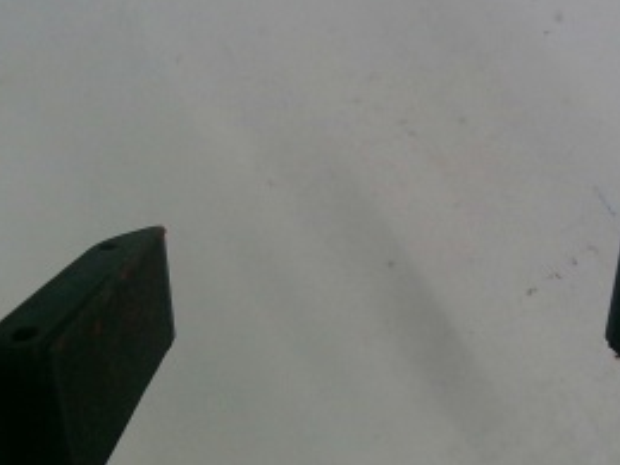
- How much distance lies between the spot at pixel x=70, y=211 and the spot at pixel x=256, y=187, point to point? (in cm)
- 8.0 centimeters
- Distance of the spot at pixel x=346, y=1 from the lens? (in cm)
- 21.2 centimeters
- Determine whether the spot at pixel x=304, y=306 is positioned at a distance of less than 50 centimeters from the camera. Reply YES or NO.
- YES
